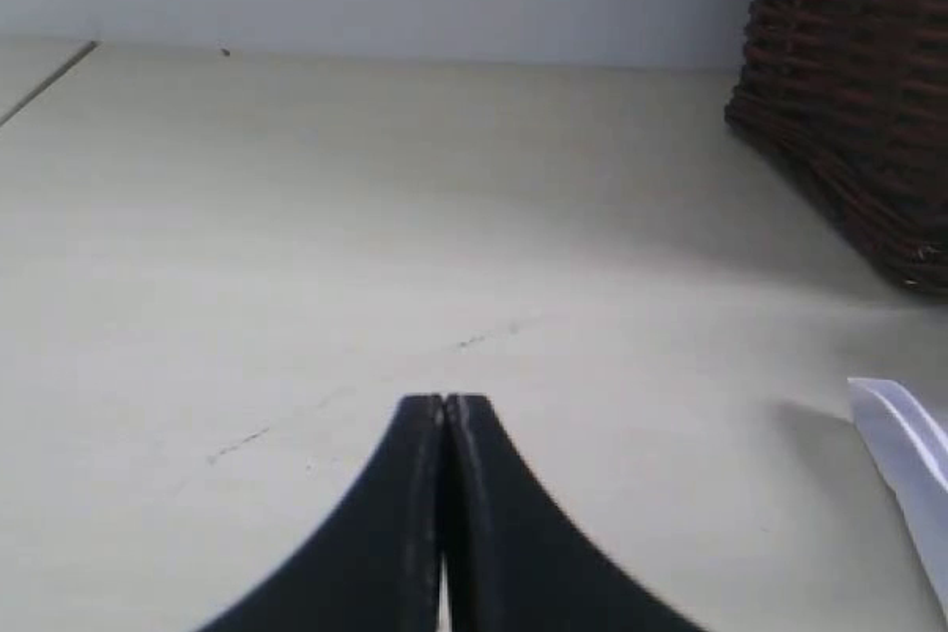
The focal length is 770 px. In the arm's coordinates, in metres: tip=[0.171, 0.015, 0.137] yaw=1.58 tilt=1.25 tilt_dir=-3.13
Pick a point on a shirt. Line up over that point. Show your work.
Shirt: at (904, 429)
Going straight down, the gripper lands: below the image
Error right in the image ≈ 0.190 m
Error up in the image ≈ 0.131 m
Image right, in the arm's axes = (cos(yaw), sin(yaw)) = (cos(1.58), sin(1.58)) = (-0.009, 1.000)
Image up, in the arm's axes = (-sin(yaw), cos(yaw)) = (-1.000, -0.009)
Move = error right · image right + error up · image up = 0.190 · (-0.009, 1.000) + 0.131 · (-1.000, -0.009) = (-0.133, 0.189) m
Goal = tip + move = (0.171, 0.015) + (-0.133, 0.189) = (0.038, 0.204) m
Length of the move = √((-0.133)² + 0.189²) = 0.231 m
Lined up already (within 0.02 m)? 0.231 ≥ 0.02, so no
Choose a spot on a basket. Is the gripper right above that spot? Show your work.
Basket: at (862, 73)
Going straight down, the gripper lands: below the image
Error right in the image ≈ 0.227 m
Error up in the image ≈ 0.318 m
Image right, in the arm's axes = (cos(yaw), sin(yaw)) = (cos(1.58), sin(1.58)) = (-0.009, 1.000)
Image up, in the arm's axes = (-sin(yaw), cos(yaw)) = (-1.000, -0.009)
Move = error right · image right + error up · image up = 0.227 · (-0.009, 1.000) + 0.318 · (-1.000, -0.009) = (-0.320, 0.224) m
Goal = tip + move = (0.171, 0.015) + (-0.320, 0.224) = (-0.149, 0.239) m
Length of the move = √((-0.320)² + 0.224²) = 0.391 m
Lined up (within 0.02 m)? 0.391 ≥ 0.02, so no
